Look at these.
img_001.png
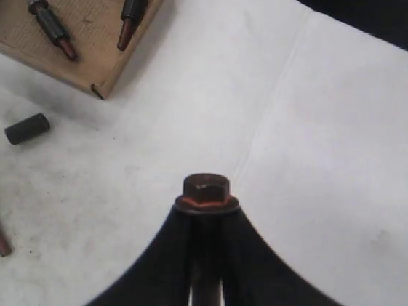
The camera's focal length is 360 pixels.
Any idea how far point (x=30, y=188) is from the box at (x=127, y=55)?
I get 15.2 centimetres.
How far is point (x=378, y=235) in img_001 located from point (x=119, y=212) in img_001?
Around 23.9 centimetres.
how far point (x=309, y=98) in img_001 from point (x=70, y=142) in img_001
About 23.7 centimetres apart.
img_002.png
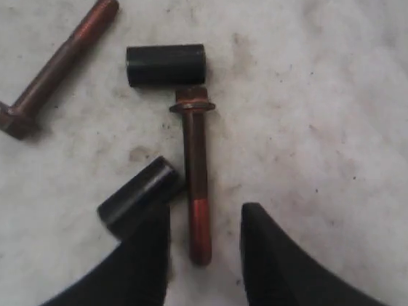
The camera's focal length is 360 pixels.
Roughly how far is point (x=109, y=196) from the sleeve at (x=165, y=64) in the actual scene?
Approximately 6.3 centimetres.
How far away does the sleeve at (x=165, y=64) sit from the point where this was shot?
Close to 15.0 centimetres.
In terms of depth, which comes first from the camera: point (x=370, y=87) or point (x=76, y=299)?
Point (x=76, y=299) is closer to the camera.
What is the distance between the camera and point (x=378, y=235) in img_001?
33.4 centimetres, roughly.
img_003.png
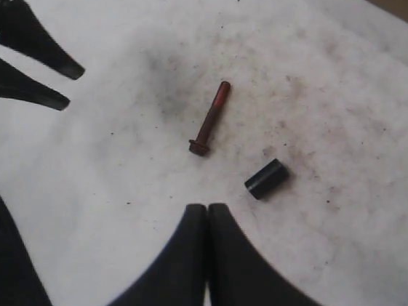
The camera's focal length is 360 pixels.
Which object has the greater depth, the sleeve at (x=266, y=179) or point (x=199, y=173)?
Point (x=199, y=173) is further.
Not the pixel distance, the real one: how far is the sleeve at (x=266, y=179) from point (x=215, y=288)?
Around 19.5 centimetres.
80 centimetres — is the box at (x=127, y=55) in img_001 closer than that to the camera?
yes
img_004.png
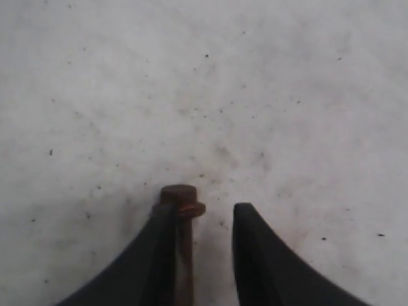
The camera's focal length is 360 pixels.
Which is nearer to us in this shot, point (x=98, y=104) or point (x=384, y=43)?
Point (x=98, y=104) is closer to the camera.
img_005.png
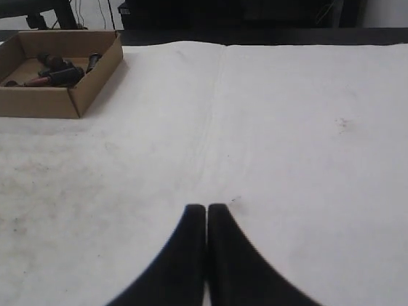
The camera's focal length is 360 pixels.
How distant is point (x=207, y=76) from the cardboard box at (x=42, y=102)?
I'd say 19.2 centimetres.
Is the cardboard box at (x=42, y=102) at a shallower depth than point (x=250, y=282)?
no
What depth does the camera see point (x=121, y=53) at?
48.9 centimetres from the camera.
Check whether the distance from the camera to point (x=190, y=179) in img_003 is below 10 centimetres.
no
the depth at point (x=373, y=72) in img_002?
It's 17.1 centimetres away.
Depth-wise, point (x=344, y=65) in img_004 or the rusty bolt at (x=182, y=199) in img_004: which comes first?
Looks like the rusty bolt at (x=182, y=199) in img_004.
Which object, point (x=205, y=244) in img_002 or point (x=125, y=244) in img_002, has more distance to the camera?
My answer is point (x=205, y=244) in img_002.
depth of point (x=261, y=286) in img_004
About 8.2 centimetres.
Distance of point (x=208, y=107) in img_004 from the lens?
I'd estimate 14.8 centimetres.
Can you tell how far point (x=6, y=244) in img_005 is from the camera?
Point (x=6, y=244) in img_005 sits about 28.1 centimetres away.
